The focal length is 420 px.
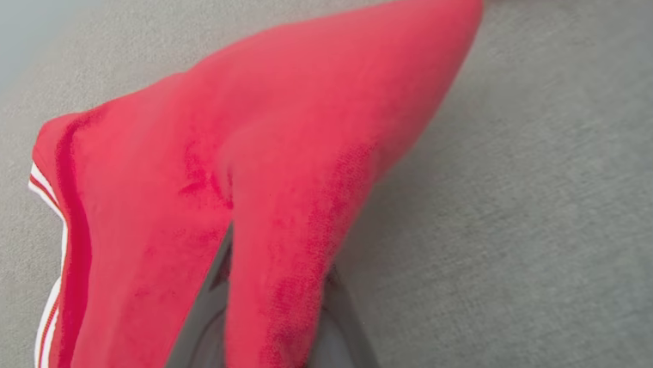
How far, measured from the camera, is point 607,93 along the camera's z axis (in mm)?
130

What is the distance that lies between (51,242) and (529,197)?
24.3cm

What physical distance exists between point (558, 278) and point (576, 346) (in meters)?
0.02

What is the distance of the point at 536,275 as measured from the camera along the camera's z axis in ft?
0.40

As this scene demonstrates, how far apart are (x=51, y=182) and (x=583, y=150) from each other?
0.711ft

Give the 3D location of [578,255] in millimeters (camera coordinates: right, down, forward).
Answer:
(65, 19, 120)

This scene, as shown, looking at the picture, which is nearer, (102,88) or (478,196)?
(478,196)

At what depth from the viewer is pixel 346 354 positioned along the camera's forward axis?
0.221ft

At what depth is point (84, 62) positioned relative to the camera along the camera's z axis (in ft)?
1.01

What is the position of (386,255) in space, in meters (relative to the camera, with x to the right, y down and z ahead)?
(0.019, 0.024, 0.144)

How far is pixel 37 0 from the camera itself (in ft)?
2.15

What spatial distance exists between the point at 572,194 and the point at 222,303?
0.10 meters

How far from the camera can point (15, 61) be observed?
0.72 metres

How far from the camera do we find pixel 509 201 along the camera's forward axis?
133mm

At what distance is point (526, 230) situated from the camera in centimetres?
12.8

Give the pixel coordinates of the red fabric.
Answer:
(250, 101)

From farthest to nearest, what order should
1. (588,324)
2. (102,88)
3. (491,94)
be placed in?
(102,88) > (491,94) > (588,324)

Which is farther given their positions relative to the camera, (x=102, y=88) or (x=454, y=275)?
(x=102, y=88)
